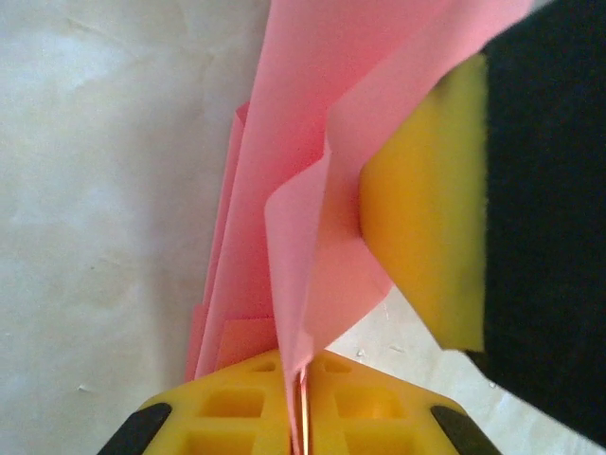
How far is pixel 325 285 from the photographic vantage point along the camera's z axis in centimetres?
7.7

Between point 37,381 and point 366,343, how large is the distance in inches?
3.10

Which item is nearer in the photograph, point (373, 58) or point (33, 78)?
point (33, 78)

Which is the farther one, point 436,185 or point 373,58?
point 373,58

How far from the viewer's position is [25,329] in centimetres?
6.9

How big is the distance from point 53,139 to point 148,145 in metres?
0.017

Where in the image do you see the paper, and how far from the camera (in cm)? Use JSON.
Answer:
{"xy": [284, 171], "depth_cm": 8.8}

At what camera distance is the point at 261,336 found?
3.37 inches

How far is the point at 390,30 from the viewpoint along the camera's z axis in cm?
9.6

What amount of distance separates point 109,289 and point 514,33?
3.06 inches

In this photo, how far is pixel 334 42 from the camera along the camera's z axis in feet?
0.296

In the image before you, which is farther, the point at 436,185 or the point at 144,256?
the point at 144,256

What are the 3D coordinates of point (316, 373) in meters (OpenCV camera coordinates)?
(0.004, 0.029, 0.075)

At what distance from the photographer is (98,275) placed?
0.244 ft

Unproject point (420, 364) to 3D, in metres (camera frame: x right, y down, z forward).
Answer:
(0.039, 0.042, 0.118)

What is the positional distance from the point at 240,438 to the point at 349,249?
0.133 ft

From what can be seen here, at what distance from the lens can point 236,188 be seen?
0.086 meters

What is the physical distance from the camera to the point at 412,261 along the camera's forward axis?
5.2 centimetres
